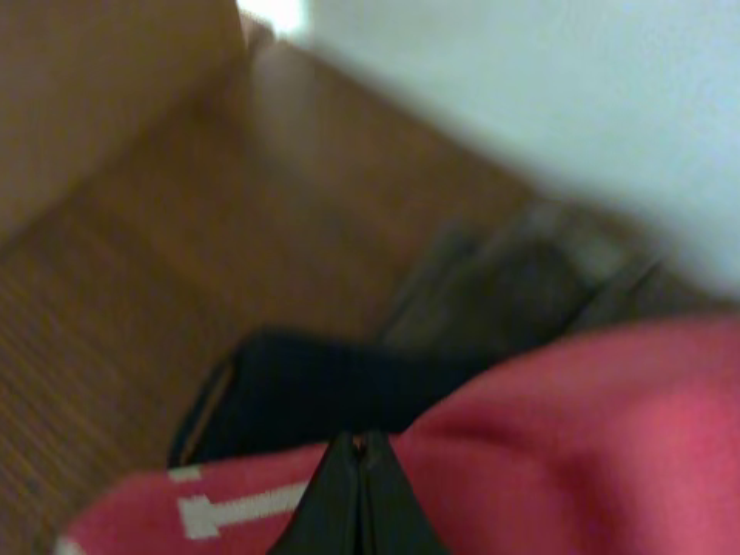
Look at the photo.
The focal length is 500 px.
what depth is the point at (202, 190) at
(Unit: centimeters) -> Looks like 24.2 centimeters.
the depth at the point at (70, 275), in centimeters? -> Estimated at 22.2 centimeters.
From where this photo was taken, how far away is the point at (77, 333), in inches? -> Somewhere near 8.3 inches.
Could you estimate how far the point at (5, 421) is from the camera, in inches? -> Somewhere near 7.7 inches.
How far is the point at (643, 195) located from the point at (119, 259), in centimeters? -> Somewhere around 23.8 centimeters.
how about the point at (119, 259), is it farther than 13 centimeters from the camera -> Yes
